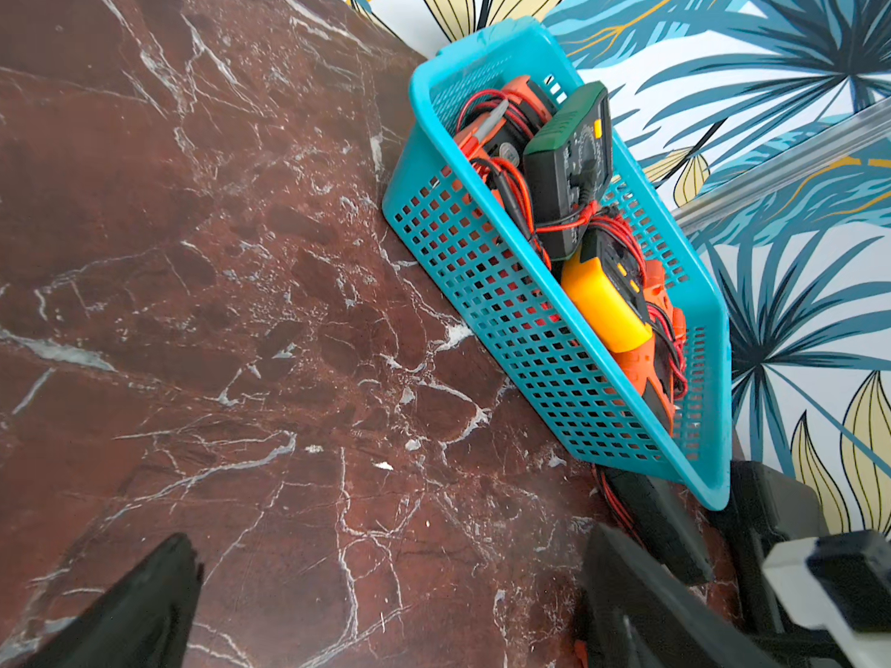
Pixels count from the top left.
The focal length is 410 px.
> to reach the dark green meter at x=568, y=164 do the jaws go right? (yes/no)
yes
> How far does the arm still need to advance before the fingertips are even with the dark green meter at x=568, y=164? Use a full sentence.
The forward distance from the fingertips along the tool axis to the dark green meter at x=568, y=164 is 220 mm.
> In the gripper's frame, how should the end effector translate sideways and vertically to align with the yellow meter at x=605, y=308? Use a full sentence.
The alignment correction needed for the yellow meter at x=605, y=308 in the gripper frame is 149 mm right and 36 mm down.
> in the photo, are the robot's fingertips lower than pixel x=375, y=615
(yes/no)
No.
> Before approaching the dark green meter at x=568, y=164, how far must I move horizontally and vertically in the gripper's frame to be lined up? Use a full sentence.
In the gripper's own frame, pointing the fingers straight at the dark green meter at x=568, y=164 calls for a shift of 116 mm right and 51 mm up.
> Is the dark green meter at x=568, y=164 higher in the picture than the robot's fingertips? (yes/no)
Yes.
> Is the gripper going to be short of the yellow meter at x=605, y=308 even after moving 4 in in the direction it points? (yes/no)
yes
